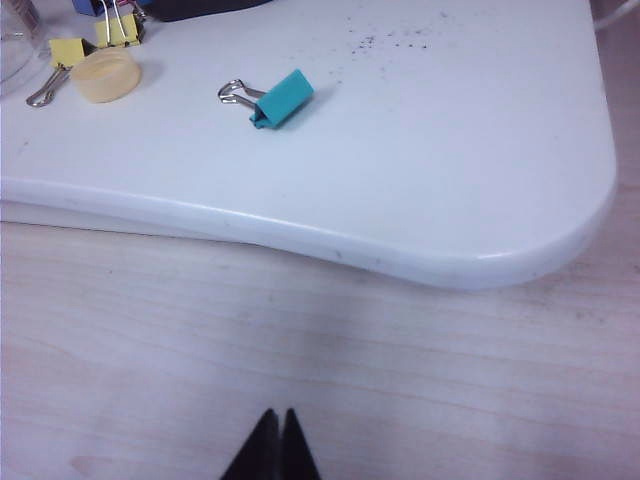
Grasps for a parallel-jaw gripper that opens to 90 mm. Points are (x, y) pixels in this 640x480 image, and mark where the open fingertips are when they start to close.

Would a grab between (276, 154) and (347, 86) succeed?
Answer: No

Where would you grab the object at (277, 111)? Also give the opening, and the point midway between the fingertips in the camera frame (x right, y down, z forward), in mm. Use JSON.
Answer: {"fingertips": [[249, 143], [319, 78]], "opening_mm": 48, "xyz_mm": [-17, -56, 196]}

